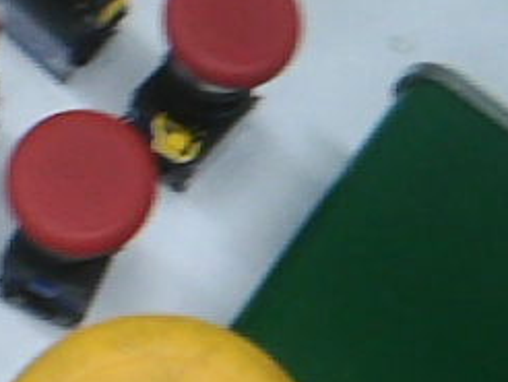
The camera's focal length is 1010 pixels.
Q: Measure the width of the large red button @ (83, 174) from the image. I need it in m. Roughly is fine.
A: 0.04 m.
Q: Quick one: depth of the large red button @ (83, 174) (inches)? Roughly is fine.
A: 10 in.
